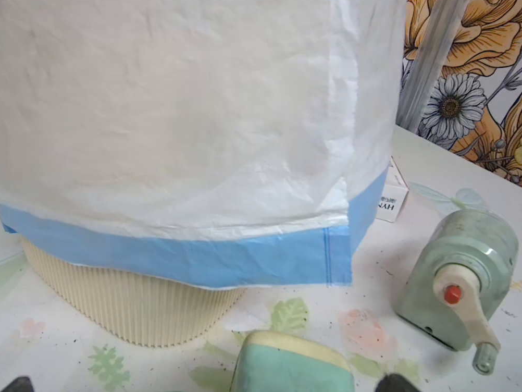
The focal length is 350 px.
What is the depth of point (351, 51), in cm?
13.2
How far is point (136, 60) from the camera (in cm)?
13.5
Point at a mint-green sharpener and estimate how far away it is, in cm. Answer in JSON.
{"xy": [457, 289], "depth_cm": 24.0}
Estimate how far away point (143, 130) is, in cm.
14.8
